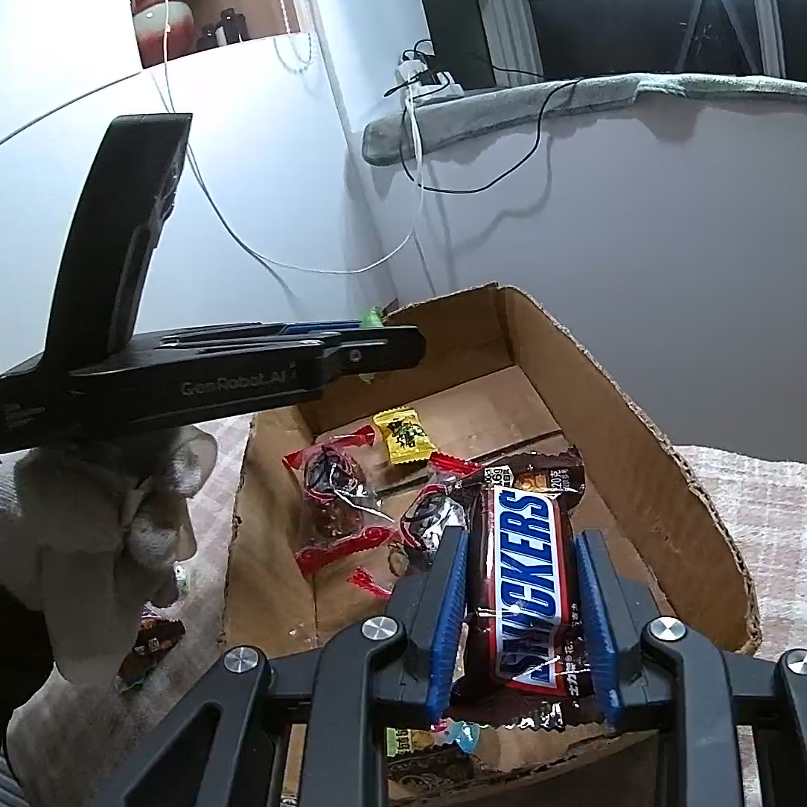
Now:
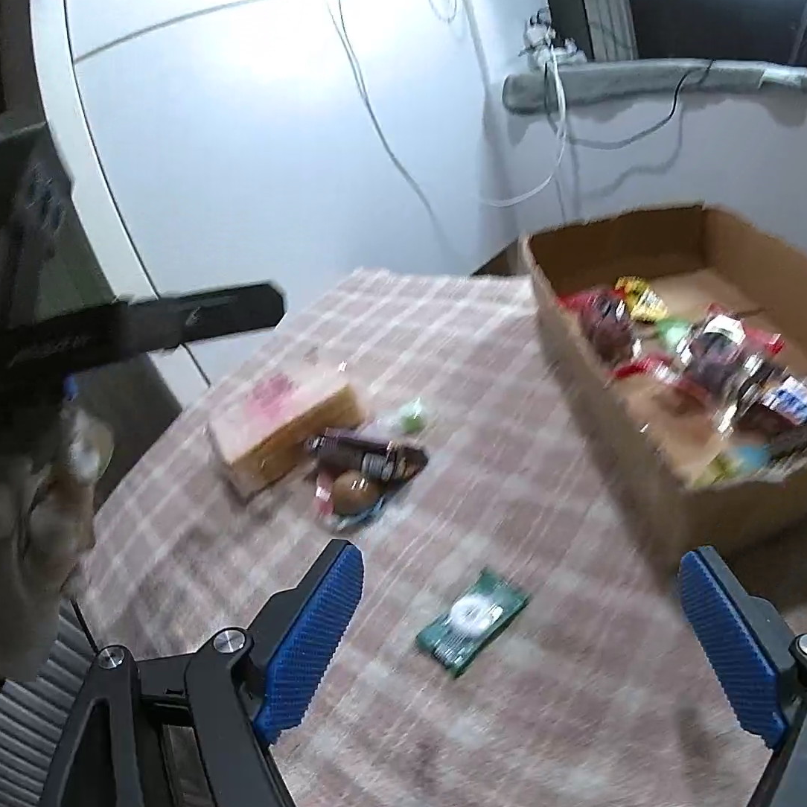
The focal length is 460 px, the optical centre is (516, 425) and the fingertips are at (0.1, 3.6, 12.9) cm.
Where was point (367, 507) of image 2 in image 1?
[140, 675]
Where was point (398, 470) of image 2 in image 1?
[152, 647]
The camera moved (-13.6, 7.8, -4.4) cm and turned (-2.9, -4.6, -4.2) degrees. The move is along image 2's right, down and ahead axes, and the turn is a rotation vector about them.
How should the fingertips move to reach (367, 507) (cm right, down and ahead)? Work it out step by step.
In image 1: (140, 675)
Lens distortion: too large to triangulate
Depth by eye ≈ 23.2 cm
Right of the camera ≈ -7.9 cm
Down from the camera ≈ 4.3 cm
From the fingertips = (right, down, depth) − fingertips = (-7.9, 4.3, 23.2) − (0.1, 3.6, 12.9) = (-8.0, 0.7, 10.3) cm
Would closing now pinch that exact spot? no
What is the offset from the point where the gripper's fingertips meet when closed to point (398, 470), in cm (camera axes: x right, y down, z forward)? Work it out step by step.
In image 1: (152, 647)
Lens distortion: too large to triangulate
Depth by eye ≈ 24.1 cm
Right of the camera = (x − centre x) × depth / focal length = (398 − 516) × 24.1 / 460 = -6.2 cm
Down from the camera = (y − centre y) × depth / focal length = (470 − 425) × 24.1 / 460 = 2.4 cm
From the fingertips = (right, down, depth) − fingertips = (-6.2, 2.4, 24.1) − (0.1, 3.6, 12.9) = (-6.3, -1.2, 11.2) cm
Would closing now pinch that exact spot? no
